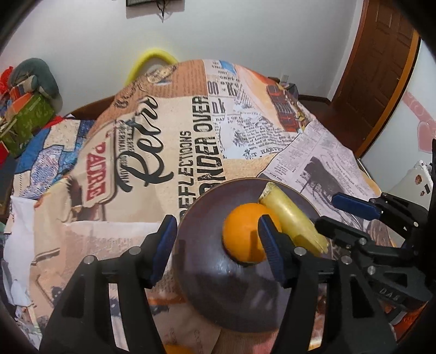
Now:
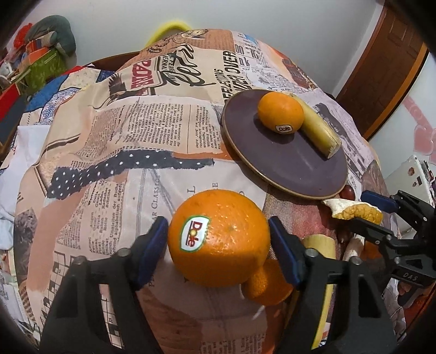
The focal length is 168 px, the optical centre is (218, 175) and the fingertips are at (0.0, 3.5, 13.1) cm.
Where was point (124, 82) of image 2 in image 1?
[81, 186]
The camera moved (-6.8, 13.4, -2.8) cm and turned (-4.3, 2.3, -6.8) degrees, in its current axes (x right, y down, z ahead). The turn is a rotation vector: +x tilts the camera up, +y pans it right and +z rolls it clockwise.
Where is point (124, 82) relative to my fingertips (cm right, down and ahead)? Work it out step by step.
Same point in image 1: (81, 186)
Lens distortion: too large to triangulate
Depth ≈ 22.0 cm
Right of the camera ≈ -15.9 cm
Down from the camera ≈ -15.8 cm
Offset = (right, down, depth) − fingertips = (-15.9, -15.8, 22.0) − (0.0, 3.5, 13.1) = (-15.9, -19.3, 8.9) cm
Would the fingertips close on that exact spot? no
